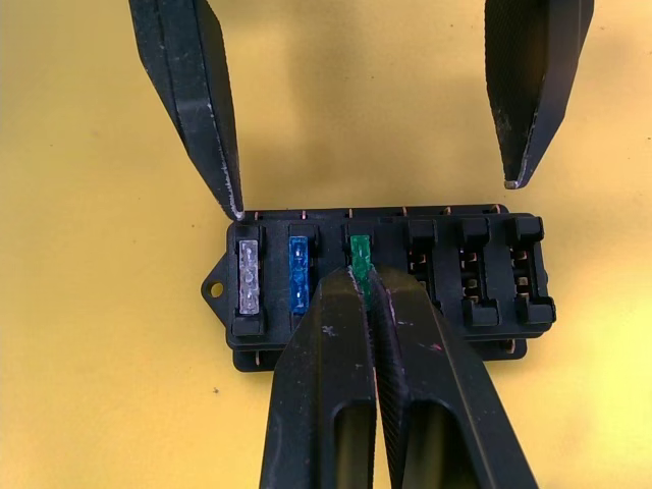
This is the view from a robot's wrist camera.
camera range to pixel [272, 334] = 104 millimeters
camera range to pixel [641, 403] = 121 millimeters
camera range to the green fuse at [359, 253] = 107 millimeters
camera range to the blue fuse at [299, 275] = 104 millimeters
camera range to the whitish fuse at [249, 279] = 103 millimeters
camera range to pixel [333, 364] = 60 millimeters
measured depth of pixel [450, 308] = 106 millimeters
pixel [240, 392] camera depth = 120 millimeters
